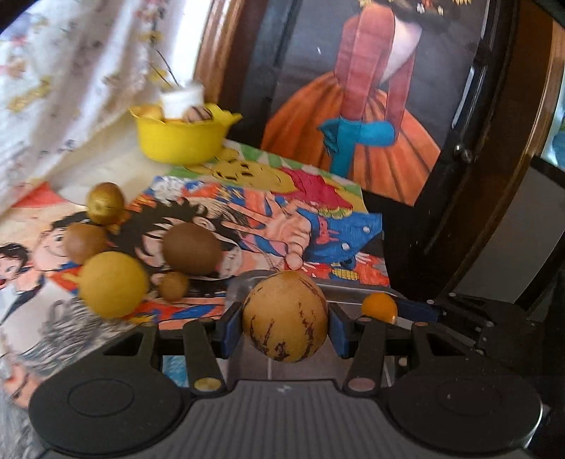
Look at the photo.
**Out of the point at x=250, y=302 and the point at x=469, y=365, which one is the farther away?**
The point at x=250, y=302.

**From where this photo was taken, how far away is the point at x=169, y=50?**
43.0 cm.

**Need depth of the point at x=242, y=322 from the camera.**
12.8 cm.

